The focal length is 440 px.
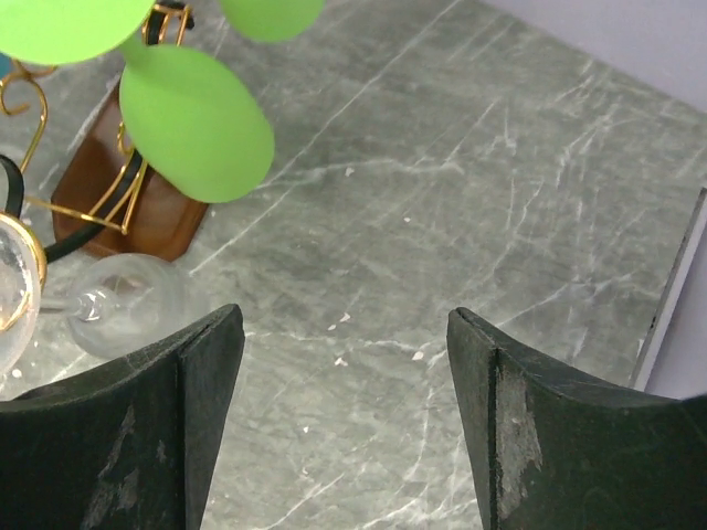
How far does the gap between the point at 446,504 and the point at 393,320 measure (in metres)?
0.171

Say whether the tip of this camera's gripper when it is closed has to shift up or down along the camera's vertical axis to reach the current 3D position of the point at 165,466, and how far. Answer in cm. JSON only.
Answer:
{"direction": "down", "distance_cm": 2.7}

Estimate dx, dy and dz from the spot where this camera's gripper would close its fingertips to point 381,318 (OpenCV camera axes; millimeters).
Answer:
(22, 37, 266)

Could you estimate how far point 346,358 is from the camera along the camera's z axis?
1.337 feet

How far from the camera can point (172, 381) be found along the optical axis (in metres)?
0.096

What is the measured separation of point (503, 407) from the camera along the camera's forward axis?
9.0 centimetres

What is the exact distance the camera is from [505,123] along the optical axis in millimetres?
461

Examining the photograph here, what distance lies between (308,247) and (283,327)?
80mm

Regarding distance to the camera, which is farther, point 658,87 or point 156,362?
point 658,87

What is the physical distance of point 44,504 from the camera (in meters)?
0.062

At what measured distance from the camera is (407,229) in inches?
17.07

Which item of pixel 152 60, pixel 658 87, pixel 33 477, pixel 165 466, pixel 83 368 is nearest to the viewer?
pixel 33 477

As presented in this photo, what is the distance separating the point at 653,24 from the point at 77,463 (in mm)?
550

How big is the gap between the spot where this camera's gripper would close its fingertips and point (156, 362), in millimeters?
70

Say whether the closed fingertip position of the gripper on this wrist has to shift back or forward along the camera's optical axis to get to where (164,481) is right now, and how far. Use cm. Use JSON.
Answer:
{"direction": "back", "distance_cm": 5.8}

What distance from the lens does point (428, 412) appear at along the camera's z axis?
40.2 cm

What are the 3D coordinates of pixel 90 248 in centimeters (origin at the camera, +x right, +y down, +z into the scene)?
(-25.7, -1.2, 40.6)

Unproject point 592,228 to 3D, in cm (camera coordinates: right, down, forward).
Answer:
(23.8, -3.5, 44.5)

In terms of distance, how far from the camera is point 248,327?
0.408 m

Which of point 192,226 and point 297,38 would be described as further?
point 297,38

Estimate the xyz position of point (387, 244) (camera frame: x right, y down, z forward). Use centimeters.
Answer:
(2.5, -1.7, 43.0)

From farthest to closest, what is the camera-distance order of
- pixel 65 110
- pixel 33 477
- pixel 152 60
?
pixel 65 110 → pixel 152 60 → pixel 33 477

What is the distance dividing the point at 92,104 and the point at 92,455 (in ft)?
1.569

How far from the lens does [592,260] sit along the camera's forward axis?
0.439 m

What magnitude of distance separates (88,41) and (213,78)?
0.298ft

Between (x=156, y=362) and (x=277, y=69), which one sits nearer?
(x=156, y=362)

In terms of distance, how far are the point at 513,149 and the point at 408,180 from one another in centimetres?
11.8
